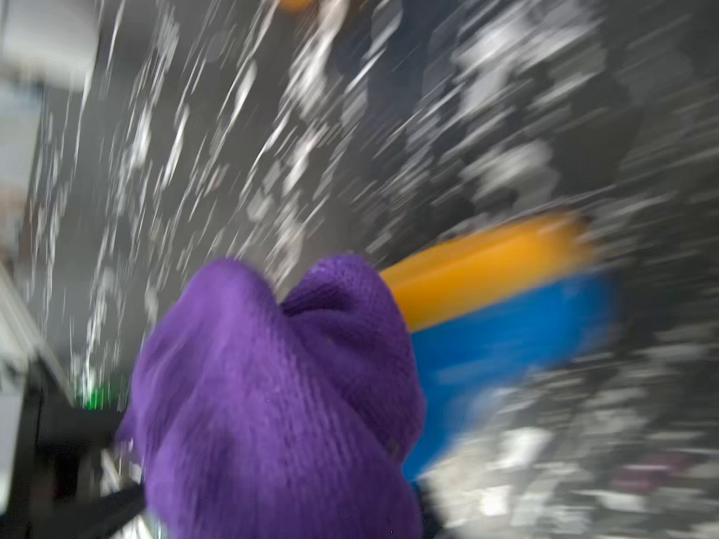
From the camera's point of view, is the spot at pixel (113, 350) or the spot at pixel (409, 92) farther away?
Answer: The spot at pixel (113, 350)
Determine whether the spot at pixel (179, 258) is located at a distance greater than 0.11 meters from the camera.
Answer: Yes
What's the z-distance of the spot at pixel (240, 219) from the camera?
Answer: About 0.216 meters
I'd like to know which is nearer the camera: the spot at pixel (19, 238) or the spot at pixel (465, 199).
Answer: The spot at pixel (465, 199)
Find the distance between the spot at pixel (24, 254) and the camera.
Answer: About 0.397 meters
